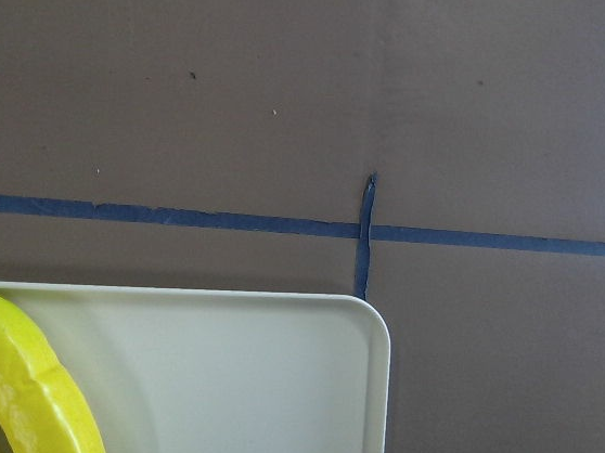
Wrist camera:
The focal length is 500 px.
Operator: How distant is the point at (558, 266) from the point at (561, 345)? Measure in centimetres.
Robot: 5.8
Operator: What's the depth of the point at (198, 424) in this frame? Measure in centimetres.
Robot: 31.0
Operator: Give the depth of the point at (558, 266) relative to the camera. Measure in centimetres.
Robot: 36.4
